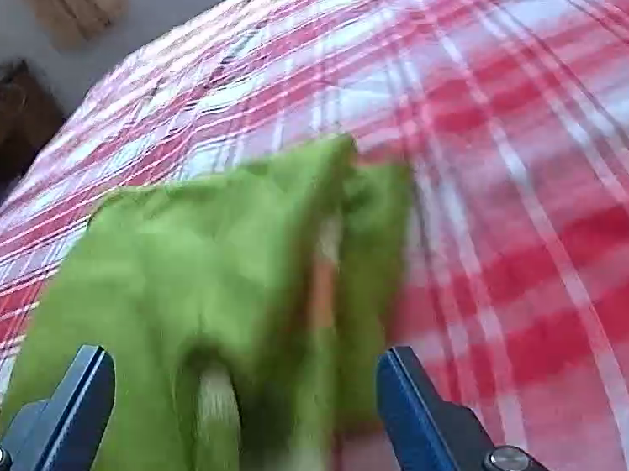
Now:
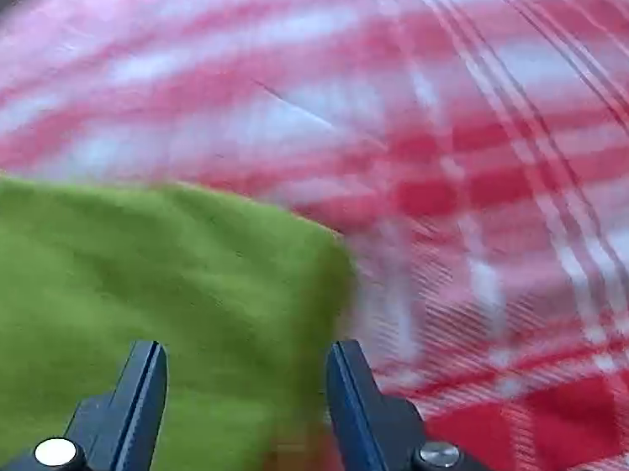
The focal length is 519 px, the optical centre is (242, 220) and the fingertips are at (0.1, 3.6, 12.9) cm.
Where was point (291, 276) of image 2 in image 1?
[357, 194]
